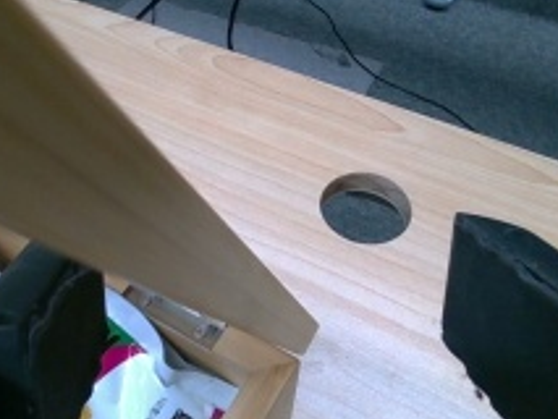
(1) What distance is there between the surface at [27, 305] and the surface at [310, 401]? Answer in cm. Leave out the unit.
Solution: 20.5
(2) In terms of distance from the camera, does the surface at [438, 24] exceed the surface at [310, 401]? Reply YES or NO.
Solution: YES
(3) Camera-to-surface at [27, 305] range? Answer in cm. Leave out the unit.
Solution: 6.6
